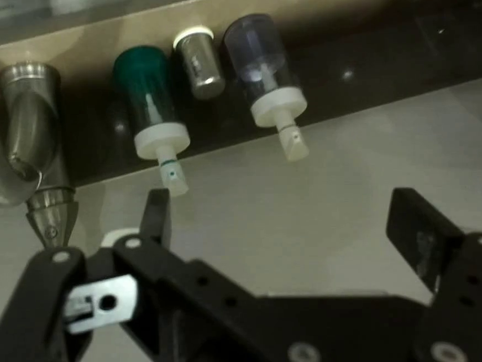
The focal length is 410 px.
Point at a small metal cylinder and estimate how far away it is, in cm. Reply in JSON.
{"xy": [200, 62], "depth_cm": 44.2}
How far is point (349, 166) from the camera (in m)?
0.526
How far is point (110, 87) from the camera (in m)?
0.507
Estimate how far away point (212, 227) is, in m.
0.507
